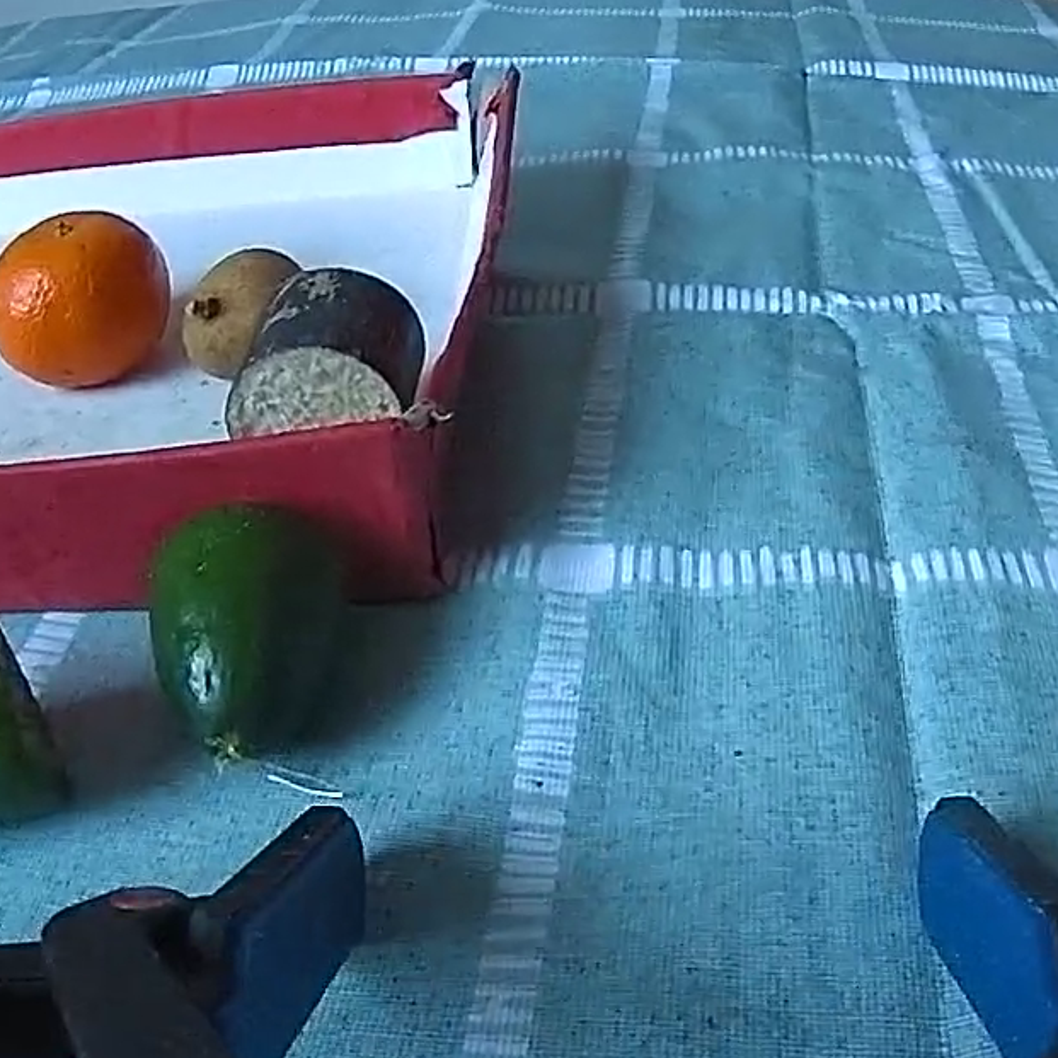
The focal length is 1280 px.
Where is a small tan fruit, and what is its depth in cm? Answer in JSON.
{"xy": [207, 327], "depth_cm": 26.0}
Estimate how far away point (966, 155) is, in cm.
39.5
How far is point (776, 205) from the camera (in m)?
0.35
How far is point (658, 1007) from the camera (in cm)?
14.8
